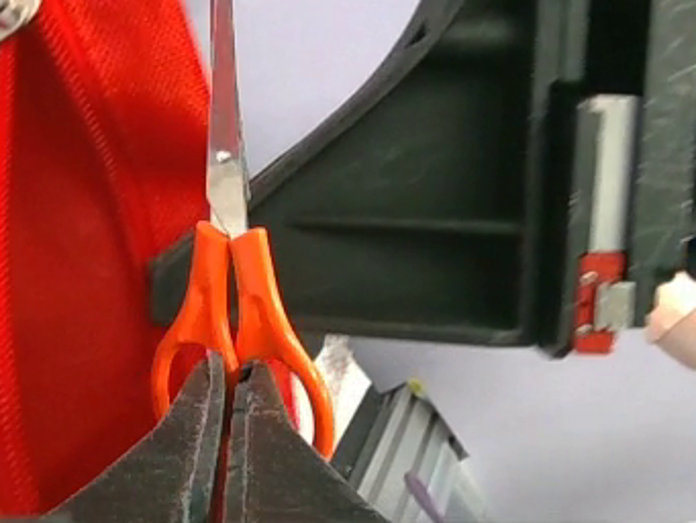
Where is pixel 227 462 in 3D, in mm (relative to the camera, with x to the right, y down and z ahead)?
(-15, 25, 97)

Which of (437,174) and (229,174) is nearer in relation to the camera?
(229,174)

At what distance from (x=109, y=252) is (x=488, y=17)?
9.0 centimetres

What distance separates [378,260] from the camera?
0.17 metres

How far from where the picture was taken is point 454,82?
0.17 meters

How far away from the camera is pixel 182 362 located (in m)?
0.15

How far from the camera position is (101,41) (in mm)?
148

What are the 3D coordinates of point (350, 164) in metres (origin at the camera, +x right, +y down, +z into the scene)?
(0.000, -0.020, 0.169)

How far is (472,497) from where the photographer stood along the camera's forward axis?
0.75 m

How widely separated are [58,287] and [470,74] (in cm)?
9.4

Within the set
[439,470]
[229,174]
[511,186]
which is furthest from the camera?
[439,470]

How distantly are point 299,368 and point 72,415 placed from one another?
0.05 metres

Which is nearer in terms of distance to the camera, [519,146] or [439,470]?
[519,146]

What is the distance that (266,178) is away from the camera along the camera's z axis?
0.17 meters

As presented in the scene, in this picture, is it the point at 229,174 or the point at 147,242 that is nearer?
the point at 229,174

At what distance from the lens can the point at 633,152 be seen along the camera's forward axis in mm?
151

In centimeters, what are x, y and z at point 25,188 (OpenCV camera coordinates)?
(-6.3, -1.4, 15.0)

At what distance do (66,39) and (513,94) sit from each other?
0.285 feet

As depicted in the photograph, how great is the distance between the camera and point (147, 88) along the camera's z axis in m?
0.15

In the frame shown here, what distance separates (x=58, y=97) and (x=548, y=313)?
0.340 feet

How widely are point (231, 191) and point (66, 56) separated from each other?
4.1cm

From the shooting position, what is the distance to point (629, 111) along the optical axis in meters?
0.15

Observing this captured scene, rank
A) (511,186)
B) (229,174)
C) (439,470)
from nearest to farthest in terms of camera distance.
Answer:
(229,174), (511,186), (439,470)
